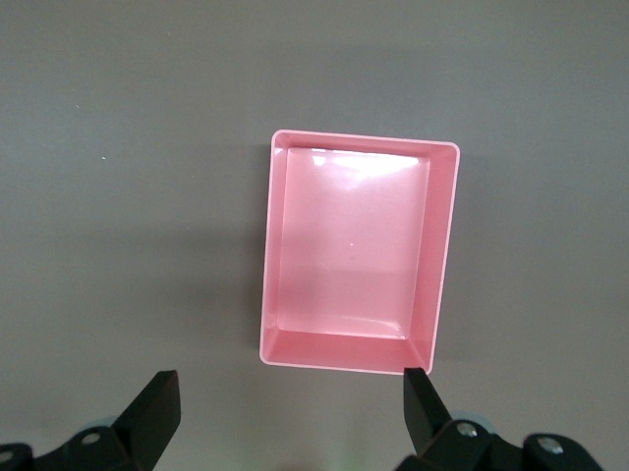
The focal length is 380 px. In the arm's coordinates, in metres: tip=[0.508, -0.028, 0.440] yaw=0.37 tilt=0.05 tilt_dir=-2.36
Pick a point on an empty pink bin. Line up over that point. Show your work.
Empty pink bin: pixel (349, 245)
Where the gripper would land: (319, 236)
Gap right in the picture ≈ 0.047 m
Gap up in the picture ≈ -0.015 m
Picture right, in the arm's axes = (cos(yaw), sin(yaw)) = (cos(0.37), sin(0.37)) = (0.932, 0.362)
Picture up, in the arm's axes = (-sin(yaw), cos(yaw)) = (-0.362, 0.932)
Move = gap right * picture right + gap up * picture up = 0.047 * (0.932, 0.362) + (-0.015) * (-0.362, 0.932) = (0.049, 0.003) m
Target = tip + move = (0.508, -0.028) + (0.049, 0.003) = (0.557, -0.025) m
Length of the move = sqrt(0.049^2 + 0.003^2) = 0.049 m
Lined up before moving (within 0.02 m)? 0.049 >= 0.02, so no
